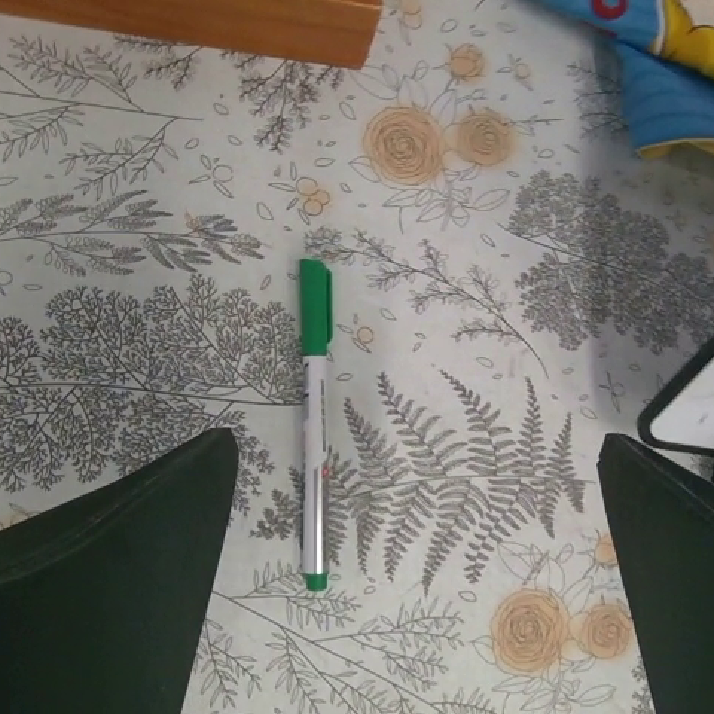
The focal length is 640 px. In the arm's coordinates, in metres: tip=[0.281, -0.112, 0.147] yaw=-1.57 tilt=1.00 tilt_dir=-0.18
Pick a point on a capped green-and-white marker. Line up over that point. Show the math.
Capped green-and-white marker: at (313, 417)
Going straight down, the gripper lands at: (339, 436)
Offset right in the picture ≈ -0.012 m
Offset up in the picture ≈ 0.008 m
Picture right, in the arm's axes = (cos(yaw), sin(yaw)) = (cos(-1.57), sin(-1.57)) = (0.001, -1.000)
Picture up, in the arm's axes = (-sin(yaw), cos(yaw)) = (1.000, 0.001)
Move = offset right · picture right + offset up · picture up = -0.012 · (0.001, -1.000) + 0.008 · (1.000, 0.001) = (0.008, 0.012) m
Goal = tip + move = (0.281, -0.112) + (0.008, 0.012) = (0.289, -0.100) m
Distance to move = √(0.008² + 0.012²) = 0.014 m
Lined up to begin with (within 0.02 m)? 0.014 < 0.02, so yes
